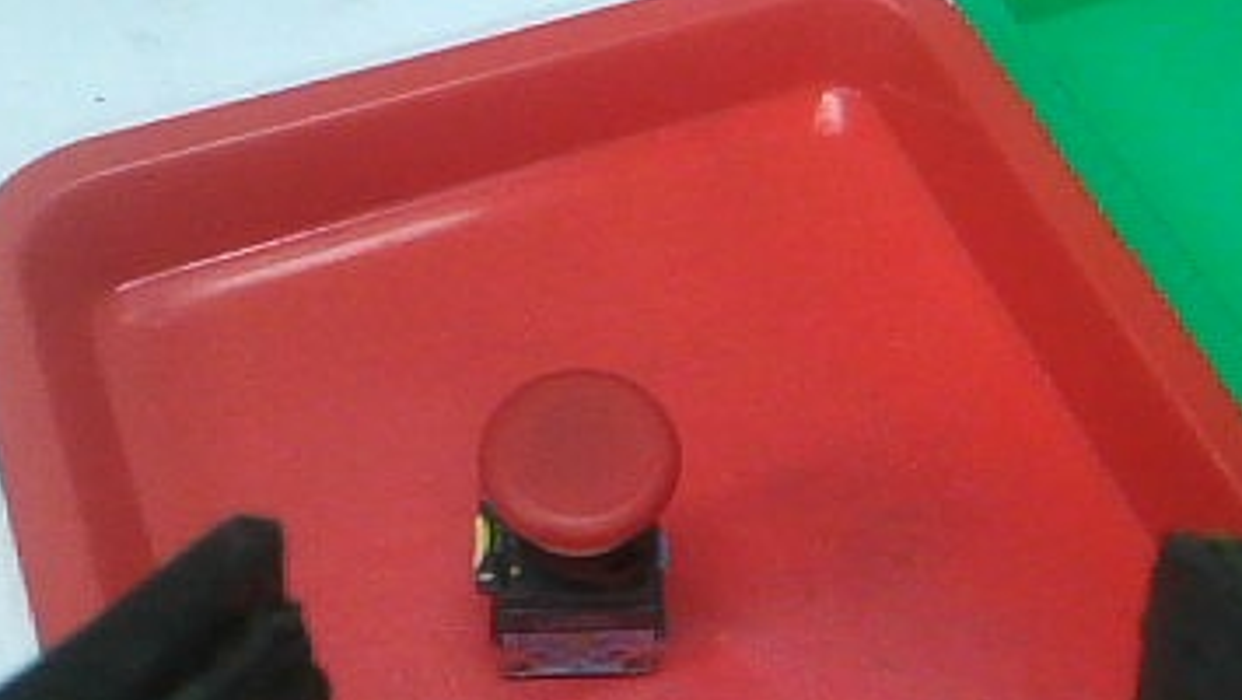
How wide must the gripper open to fit around the red button?

That'd be about 37 millimetres.

